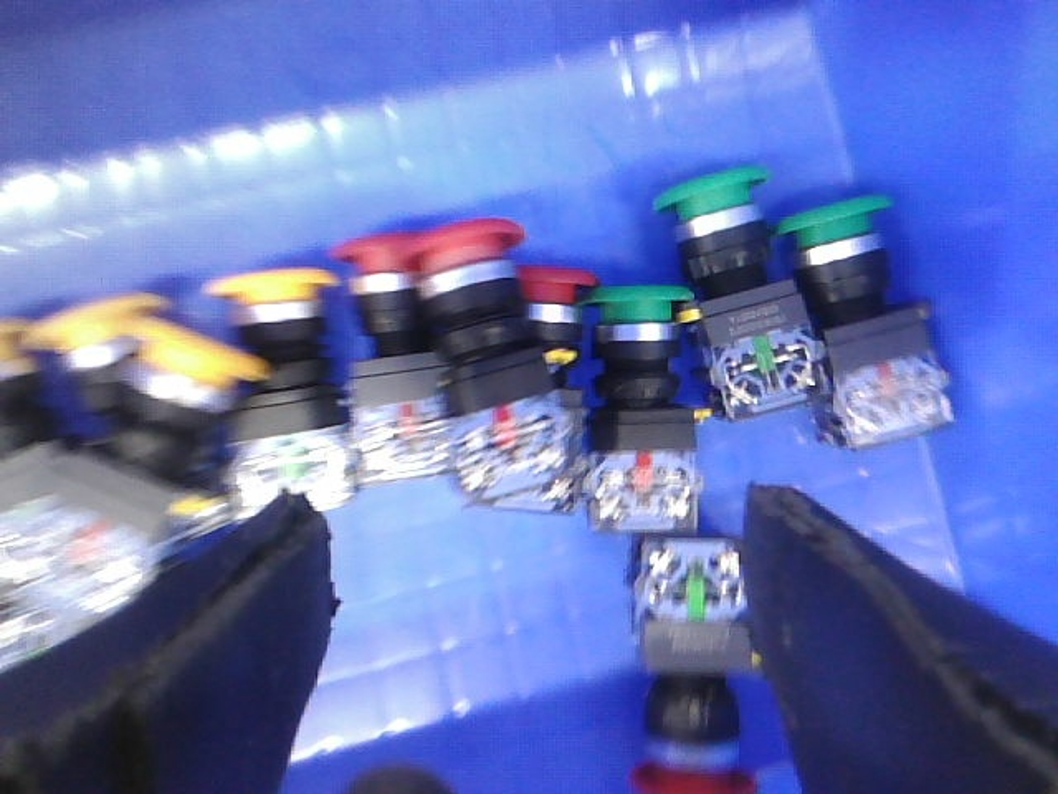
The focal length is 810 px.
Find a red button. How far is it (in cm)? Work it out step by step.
Pixel: (460, 243)
Edge pixels: (415, 254), (523, 229)
Apparent size = sqrt((523 - 415)**2 + (254 - 229)**2) = 111 px
True size ~ 3.3 cm
Depth = focal length * true size / apparent size = 810 * 3.3 / 111 = 24.1 cm
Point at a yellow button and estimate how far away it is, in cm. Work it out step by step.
Pixel: (281, 285)
Edge pixels: (205, 290), (339, 281)
Apparent size = sqrt((339 - 205)**2 + (290 - 281)**2) = 134 px
True size ~ 3.9 cm
Depth = focal length * true size / apparent size = 810 * 3.9 / 134 = 23.6 cm
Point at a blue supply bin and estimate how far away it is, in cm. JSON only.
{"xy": [189, 141], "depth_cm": 27.6}
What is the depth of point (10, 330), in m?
0.241
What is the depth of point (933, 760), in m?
0.071
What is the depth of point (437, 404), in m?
0.250
